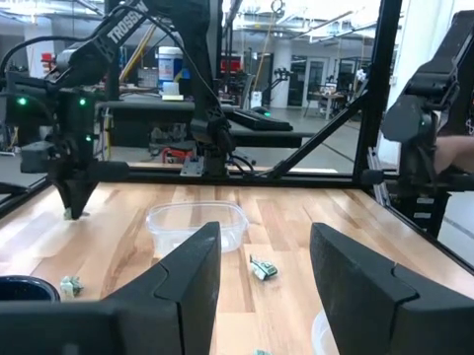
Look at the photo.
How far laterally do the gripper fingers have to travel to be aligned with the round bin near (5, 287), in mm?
209 millimeters to the left to line up with the round bin near (5, 287).
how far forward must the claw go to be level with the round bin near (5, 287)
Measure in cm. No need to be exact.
It's 13 centimeters.
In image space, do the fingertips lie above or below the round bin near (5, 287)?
The fingertips appear above the round bin near (5, 287) in the frame.
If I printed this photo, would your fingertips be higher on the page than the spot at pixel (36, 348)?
Yes.
